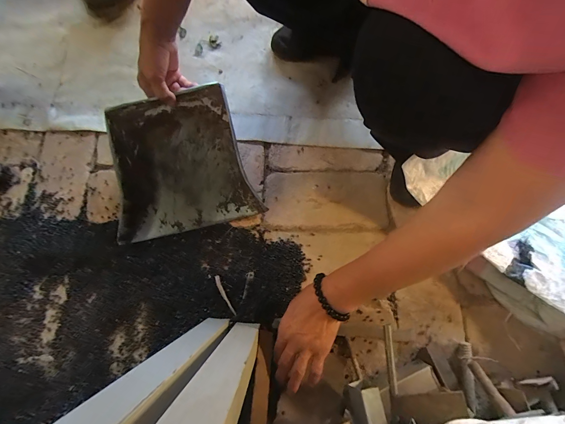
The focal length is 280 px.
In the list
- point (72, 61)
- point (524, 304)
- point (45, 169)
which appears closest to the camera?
point (524, 304)

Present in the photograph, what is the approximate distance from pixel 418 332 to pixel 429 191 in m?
0.241

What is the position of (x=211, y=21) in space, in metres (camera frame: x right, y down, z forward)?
(-0.161, -0.432, 0.632)

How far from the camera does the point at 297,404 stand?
0.395m

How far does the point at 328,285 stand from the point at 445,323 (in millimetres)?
250

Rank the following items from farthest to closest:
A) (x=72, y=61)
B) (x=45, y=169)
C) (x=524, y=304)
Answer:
(x=72, y=61)
(x=45, y=169)
(x=524, y=304)

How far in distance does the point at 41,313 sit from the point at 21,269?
86 millimetres

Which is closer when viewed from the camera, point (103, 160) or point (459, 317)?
point (459, 317)

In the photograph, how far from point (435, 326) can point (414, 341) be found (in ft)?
0.145

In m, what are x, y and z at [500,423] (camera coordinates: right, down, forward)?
(0.259, 0.252, 0.332)

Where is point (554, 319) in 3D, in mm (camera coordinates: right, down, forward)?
(435, 171, 446)

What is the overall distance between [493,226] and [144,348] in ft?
1.704

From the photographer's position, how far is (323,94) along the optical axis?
584 mm

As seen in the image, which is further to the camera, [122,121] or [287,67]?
[287,67]

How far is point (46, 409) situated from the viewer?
1.422ft

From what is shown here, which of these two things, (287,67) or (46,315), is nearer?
(46,315)

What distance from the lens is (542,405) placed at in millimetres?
412

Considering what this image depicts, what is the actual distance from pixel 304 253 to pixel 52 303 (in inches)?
17.66

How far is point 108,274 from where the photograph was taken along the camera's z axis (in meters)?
0.494

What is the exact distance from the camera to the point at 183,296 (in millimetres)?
484

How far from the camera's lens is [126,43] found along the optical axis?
607mm

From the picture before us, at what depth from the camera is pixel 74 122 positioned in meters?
0.559

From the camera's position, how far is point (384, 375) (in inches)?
17.69
